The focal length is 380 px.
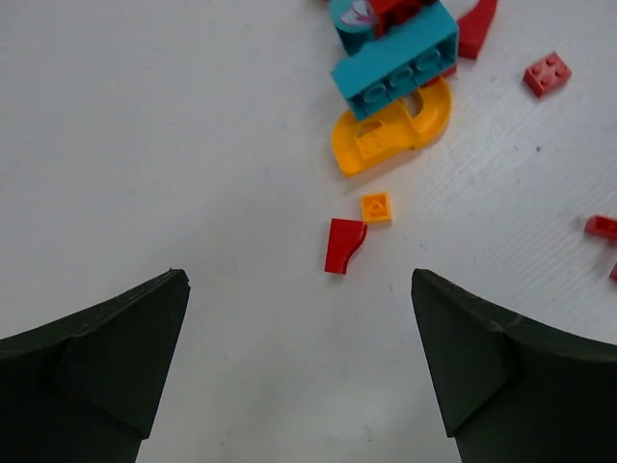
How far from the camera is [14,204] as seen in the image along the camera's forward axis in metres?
0.329

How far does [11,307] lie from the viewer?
1.038 ft

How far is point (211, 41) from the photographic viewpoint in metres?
0.282

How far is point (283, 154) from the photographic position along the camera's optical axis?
0.252 meters

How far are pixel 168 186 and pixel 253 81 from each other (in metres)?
0.098

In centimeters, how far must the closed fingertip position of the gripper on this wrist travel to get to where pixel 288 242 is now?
9.5

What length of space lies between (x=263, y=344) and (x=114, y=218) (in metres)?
0.157

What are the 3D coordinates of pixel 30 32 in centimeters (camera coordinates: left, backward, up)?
(26.2, -34.9, 19.1)

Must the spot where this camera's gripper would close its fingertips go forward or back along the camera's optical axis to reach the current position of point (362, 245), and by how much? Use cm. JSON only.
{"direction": "forward", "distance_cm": 7.9}

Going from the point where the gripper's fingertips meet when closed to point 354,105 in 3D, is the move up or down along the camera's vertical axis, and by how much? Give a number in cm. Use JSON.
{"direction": "up", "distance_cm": 8.9}

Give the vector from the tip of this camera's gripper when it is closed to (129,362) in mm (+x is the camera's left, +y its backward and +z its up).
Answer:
(46, 43, -19)

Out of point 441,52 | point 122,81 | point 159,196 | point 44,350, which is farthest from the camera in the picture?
point 122,81

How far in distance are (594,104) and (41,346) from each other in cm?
25.5

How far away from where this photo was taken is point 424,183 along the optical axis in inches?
8.69

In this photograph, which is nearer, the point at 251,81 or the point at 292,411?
the point at 292,411

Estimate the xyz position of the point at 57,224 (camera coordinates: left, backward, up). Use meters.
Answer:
(0.211, -0.311, 0.011)

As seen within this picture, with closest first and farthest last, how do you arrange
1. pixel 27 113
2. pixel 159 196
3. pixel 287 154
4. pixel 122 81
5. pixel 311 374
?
pixel 311 374, pixel 287 154, pixel 159 196, pixel 122 81, pixel 27 113

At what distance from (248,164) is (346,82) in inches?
3.73

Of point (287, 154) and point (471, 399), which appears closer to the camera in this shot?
point (471, 399)

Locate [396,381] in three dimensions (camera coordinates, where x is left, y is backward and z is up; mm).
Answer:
(-48, -213, -82)

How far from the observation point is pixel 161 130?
0.943ft

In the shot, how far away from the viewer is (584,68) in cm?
20.1

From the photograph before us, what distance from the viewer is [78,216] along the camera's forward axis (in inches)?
11.98

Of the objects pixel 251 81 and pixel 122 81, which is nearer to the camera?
pixel 251 81

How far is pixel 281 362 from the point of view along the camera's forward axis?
23.6 cm

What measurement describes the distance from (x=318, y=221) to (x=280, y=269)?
4.0 centimetres

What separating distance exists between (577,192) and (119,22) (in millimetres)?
361
